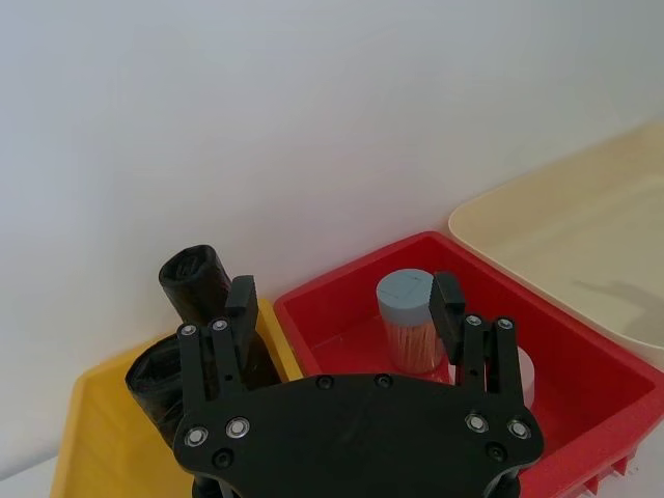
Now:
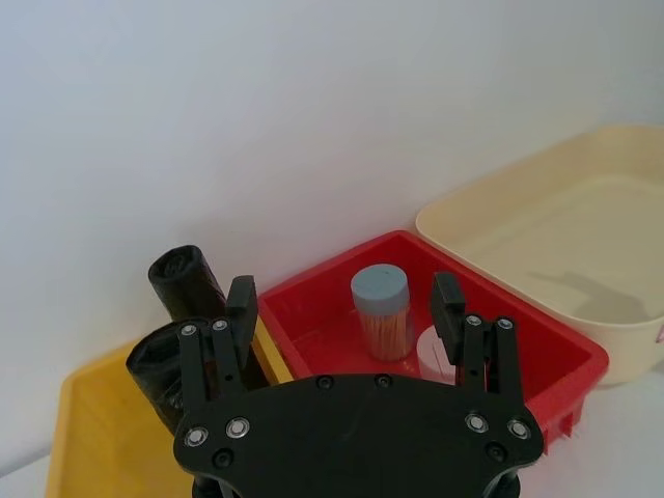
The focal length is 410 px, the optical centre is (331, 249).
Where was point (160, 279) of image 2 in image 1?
[170, 282]
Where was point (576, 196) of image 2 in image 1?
[627, 198]
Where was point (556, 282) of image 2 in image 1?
[604, 293]
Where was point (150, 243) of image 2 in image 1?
[165, 241]
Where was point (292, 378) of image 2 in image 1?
hidden
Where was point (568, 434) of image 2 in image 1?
[621, 471]
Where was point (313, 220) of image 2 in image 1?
[338, 220]
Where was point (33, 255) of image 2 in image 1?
[44, 252]
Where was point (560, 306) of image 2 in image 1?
[609, 321]
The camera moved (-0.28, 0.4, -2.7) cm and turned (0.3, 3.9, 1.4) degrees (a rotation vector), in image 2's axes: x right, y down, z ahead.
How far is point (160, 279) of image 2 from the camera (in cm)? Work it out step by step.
Same point in image 1: (170, 282)
Lens distortion: small
Without the rotation = (170, 282) rotated by (-0.3, -3.9, -1.4) degrees = (138, 290)
Shift in x = 138 - 160 = -22 px
Pixels from centre = 138 - 331 = -193 px
Depth = (focal length × move right - pixels from centre × move ahead) / shift = (410 × (-0.28) - (-193) × (-2.7)) / (-22) = (-114.8 - 521.1) / (-22) = -635.9 / (-22) = 28.9 cm
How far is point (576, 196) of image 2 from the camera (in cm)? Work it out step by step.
Same point in image 1: (627, 198)
Lens distortion: small
Without the rotation = (627, 198) rotated by (-0.3, -3.9, -1.4) degrees = (585, 196)
Shift in x = 585 - 576 = 9 px, too small to triangulate
Depth by eye ≈ 57.3 cm
